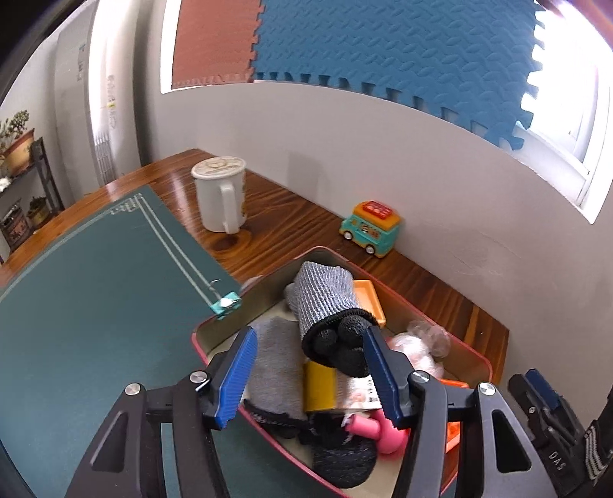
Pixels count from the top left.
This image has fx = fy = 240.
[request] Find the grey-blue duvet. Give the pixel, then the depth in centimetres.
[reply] I can't find the grey-blue duvet in this picture.
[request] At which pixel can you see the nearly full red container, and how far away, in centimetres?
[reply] (x=484, y=359), 17 cm
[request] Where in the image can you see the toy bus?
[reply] (x=371, y=228)
